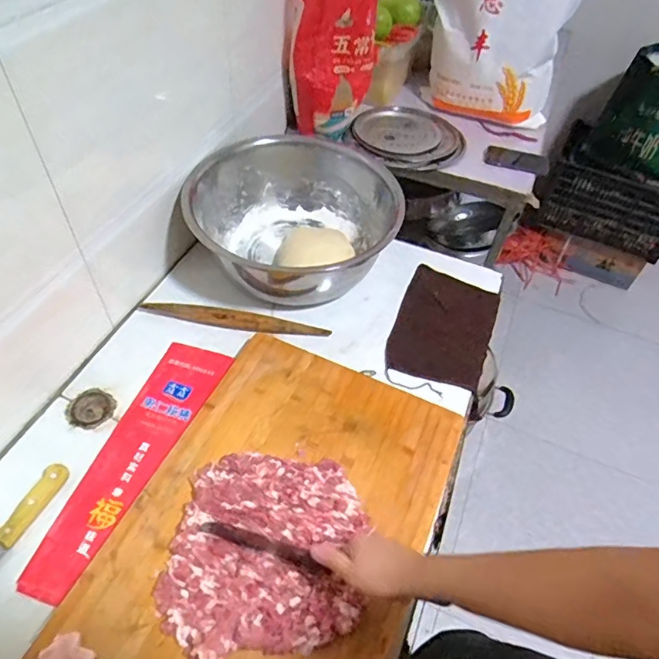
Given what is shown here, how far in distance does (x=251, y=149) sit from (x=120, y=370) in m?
0.500

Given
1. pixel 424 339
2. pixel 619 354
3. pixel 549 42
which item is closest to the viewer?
pixel 424 339

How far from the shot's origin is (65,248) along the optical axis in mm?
834

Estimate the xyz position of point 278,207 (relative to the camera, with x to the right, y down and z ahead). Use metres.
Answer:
(-0.111, -0.266, 1.104)

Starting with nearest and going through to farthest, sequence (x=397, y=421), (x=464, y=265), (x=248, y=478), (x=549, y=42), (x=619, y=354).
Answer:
(x=248, y=478), (x=397, y=421), (x=464, y=265), (x=549, y=42), (x=619, y=354)

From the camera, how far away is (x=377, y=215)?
104.2cm

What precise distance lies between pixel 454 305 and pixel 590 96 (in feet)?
3.798

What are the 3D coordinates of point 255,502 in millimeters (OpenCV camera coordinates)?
(-96, 225, 656)

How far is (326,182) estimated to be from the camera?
1.085 metres

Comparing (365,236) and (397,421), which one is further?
(365,236)

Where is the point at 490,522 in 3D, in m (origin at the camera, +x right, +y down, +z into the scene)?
(0.434, 0.522, 1.363)

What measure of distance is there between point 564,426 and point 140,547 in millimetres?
1436

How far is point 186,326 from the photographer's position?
878mm

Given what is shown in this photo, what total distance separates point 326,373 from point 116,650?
1.476ft

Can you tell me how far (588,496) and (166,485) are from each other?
120.8 centimetres

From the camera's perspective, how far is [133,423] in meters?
0.760

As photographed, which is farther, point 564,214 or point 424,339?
point 564,214

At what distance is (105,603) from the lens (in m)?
0.584

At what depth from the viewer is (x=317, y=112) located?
118.7 cm

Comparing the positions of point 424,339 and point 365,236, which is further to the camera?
point 365,236

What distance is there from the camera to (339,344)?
2.921ft

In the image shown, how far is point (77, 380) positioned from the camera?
80.7 centimetres

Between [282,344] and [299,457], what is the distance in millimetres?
202
